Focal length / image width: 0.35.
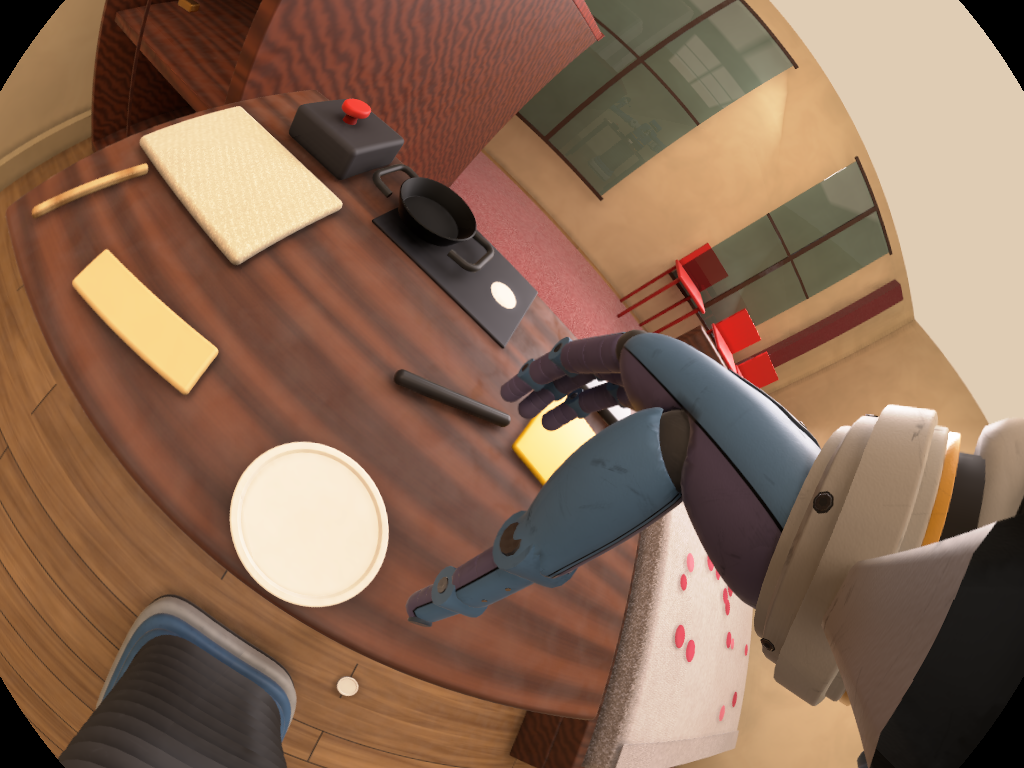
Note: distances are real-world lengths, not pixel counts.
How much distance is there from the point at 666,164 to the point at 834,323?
6.621 feet

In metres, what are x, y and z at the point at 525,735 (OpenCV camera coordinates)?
(0.050, 1.290, 0.848)

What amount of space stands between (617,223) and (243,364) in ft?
9.706

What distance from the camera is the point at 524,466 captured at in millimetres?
370

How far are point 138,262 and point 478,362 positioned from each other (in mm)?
360

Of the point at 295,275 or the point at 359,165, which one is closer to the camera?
the point at 295,275

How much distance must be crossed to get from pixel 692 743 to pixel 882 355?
3.514m

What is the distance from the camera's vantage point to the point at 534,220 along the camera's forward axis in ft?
8.247

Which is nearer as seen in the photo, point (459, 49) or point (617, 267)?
point (459, 49)

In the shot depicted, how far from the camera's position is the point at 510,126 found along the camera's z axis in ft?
7.728

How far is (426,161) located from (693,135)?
2039 mm

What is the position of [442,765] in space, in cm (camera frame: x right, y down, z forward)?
(-22.9, 125.6, 66.4)

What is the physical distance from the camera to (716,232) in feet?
7.762

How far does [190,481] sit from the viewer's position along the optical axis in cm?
16.1

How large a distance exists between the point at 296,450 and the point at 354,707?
1039 millimetres

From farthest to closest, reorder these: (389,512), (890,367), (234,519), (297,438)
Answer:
(890,367), (389,512), (297,438), (234,519)

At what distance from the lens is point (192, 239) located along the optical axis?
0.672ft

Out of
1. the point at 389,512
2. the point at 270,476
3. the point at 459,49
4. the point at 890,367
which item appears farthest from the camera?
the point at 890,367

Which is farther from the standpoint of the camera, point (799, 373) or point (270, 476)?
point (799, 373)

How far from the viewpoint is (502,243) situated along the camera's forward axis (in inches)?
81.11

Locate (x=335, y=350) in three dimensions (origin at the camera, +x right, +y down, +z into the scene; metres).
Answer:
(-0.151, -0.029, 0.277)

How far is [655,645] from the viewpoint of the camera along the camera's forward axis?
0.946 meters

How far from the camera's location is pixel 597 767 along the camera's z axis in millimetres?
634
